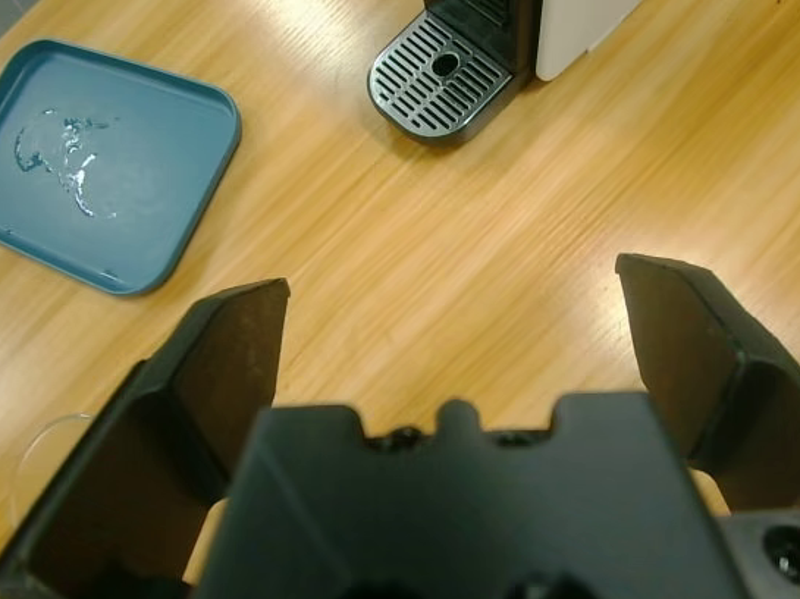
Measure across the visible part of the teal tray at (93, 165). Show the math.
True size: about 17.0 cm
Opposite edges: (44, 264), (136, 65)
Size in the image = sqrt((136 - 44)^2 + (264 - 65)^2) = 219 px
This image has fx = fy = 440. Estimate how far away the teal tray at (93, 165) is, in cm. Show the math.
Depth = focal length * true size / size in the image = 440 * 17.0 / 219 = 34.2 cm
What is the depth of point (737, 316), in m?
0.081
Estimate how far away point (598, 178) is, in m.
0.295
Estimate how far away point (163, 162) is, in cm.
32.8
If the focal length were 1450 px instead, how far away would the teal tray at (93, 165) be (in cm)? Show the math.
Depth = focal length * true size / size in the image = 1450 * 17.0 / 219 = 112.6 cm
